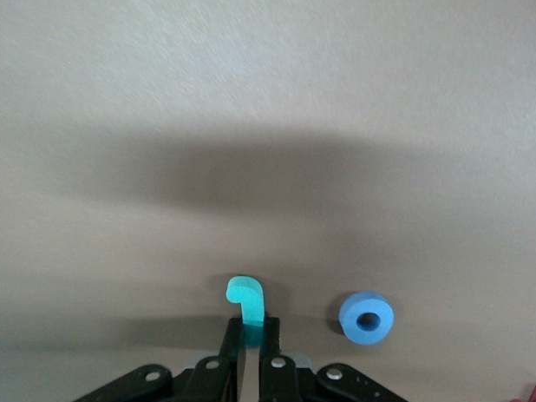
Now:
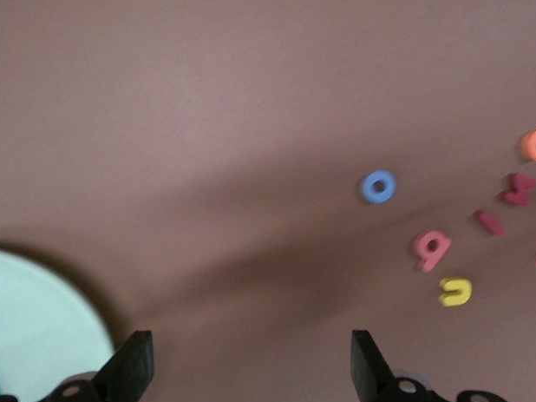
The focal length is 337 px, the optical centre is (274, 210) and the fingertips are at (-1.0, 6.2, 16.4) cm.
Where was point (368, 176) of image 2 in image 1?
[360, 301]
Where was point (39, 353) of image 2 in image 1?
out of view
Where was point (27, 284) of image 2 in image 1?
out of view
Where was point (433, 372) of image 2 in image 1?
out of view
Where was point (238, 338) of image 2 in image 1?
out of view
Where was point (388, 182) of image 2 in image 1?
[381, 324]
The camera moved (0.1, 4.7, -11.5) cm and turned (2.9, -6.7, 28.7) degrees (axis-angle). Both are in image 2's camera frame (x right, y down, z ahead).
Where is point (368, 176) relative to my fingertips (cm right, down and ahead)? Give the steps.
Match in image 1: (360, 301)
Lens distortion: small
Without the rotation = (360, 301) rotated by (-2.9, 6.7, -28.7) degrees = (443, 258)
Disparity in y = 258 - 176 = 82 px
Pixels from centre = 258 - 210 = 48 px
Depth = (focal length * move down - pixels from centre * move ahead) / disparity = (337 * 4.7 - 48 * (-11.5)) / 82 = (1583.9 - (-552)) / 82 = 2135.9 / 82 = 26.0 cm
Right of the camera = (x - centre x) * depth / focal length = (368 - 274) * 26.0 / 337 = 7.3 cm
Down from the camera = (y - centre y) * depth / focal length = (176 - 210) * 26.0 / 337 = -2.6 cm
From the fingertips = (right, down, depth) - fingertips = (7.3, -2.6, 26.0) - (-1.0, 6.2, 16.4) = (8.3, -8.8, 9.6) cm
Would the fingertips close on that exact spot? no
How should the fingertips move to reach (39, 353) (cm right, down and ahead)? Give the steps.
Match in image 1: out of view, so can't triangulate
Depth: about 26.3 cm
Right of the camera: about -18.5 cm
Down from the camera: about 11.3 cm
From the fingertips = (right, down, depth) - fingertips = (-18.5, 11.3, 26.3) - (-1.0, 6.2, 16.4) = (-17.5, 5.1, 9.9) cm
Would the fingertips close on that exact spot? no
